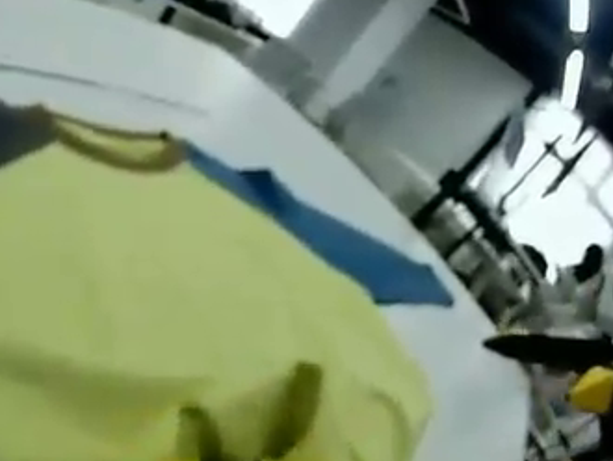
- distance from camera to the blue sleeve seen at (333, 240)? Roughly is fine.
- 40 cm.
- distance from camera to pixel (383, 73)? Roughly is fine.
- 480 cm.
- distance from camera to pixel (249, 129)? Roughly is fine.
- 54 cm.
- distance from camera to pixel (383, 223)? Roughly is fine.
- 62 cm.
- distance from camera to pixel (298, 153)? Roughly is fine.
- 60 cm.
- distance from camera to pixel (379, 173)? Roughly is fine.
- 488 cm.
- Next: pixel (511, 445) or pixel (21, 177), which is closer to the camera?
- Pixel (21, 177).
